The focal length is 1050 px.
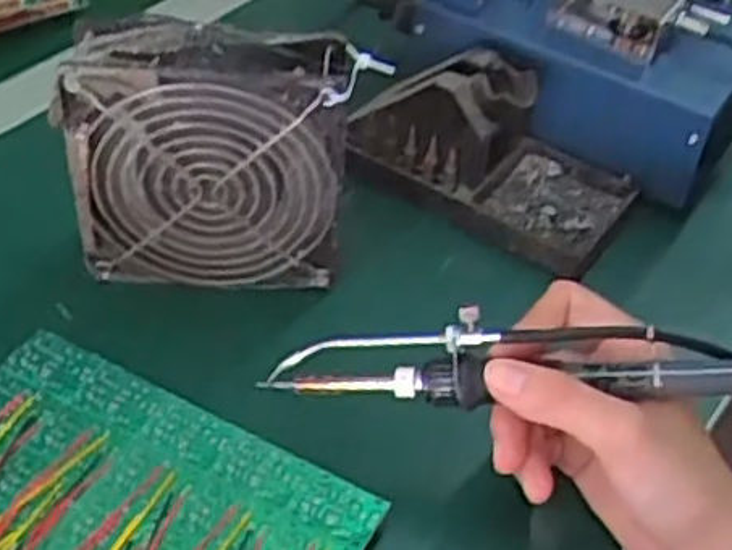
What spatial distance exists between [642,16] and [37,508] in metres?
0.394

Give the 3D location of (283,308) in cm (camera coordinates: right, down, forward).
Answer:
(-4.1, 1.7, 52.7)

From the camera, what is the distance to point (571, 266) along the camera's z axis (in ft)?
1.747

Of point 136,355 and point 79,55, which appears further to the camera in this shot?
point 136,355

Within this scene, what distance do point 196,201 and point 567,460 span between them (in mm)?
200

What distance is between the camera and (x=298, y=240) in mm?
498

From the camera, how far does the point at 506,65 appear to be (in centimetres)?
54.1

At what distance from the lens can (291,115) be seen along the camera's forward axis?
0.445 metres

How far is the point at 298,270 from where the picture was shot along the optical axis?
1.669ft

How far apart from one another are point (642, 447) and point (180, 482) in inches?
7.05

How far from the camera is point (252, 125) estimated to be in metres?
0.450

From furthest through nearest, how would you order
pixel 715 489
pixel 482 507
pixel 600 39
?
pixel 600 39 → pixel 482 507 → pixel 715 489

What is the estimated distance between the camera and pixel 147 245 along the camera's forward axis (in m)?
0.496

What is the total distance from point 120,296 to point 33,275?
0.048 meters

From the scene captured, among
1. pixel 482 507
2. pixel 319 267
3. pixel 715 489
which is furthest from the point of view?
pixel 319 267

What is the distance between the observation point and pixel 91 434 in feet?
1.411

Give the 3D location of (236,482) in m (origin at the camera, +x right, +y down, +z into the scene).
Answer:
(-0.051, 0.083, 0.418)

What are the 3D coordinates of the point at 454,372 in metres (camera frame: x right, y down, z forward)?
(0.034, 0.038, 0.404)

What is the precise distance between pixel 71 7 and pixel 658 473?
493 mm

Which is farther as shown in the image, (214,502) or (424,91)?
(424,91)

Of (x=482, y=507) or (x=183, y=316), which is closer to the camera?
(x=482, y=507)

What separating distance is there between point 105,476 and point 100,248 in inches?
4.92

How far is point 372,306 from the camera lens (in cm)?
56.3
